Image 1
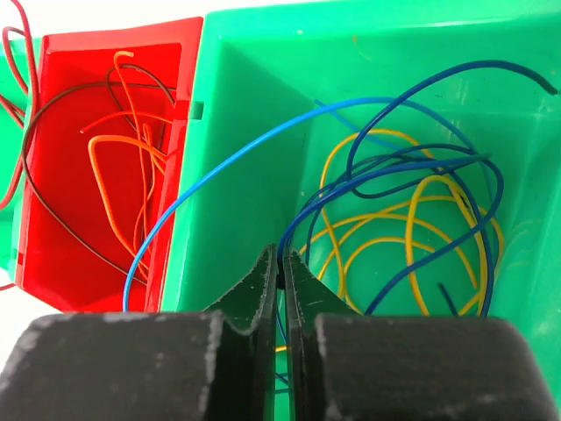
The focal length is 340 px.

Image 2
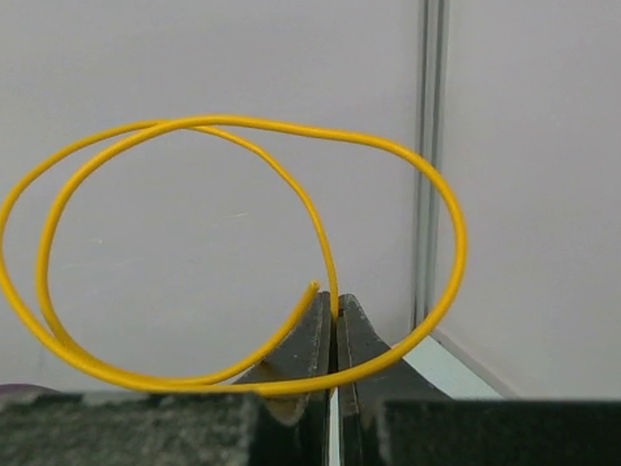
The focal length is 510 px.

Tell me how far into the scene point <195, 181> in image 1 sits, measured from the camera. 12.3 centimeters from the camera.
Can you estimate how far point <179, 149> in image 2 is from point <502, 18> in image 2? It's about 43.4 centimeters.
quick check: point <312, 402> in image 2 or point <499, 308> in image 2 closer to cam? Point <312, 402> in image 2 is closest.
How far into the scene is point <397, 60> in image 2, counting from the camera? 73.5 centimeters, roughly.
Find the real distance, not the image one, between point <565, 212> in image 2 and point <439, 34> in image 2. About 30.8 centimeters, straight-line.
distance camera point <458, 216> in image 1 That's 14.5 centimeters.
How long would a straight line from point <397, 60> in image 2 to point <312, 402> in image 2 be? Best guess: 72.7 centimeters.
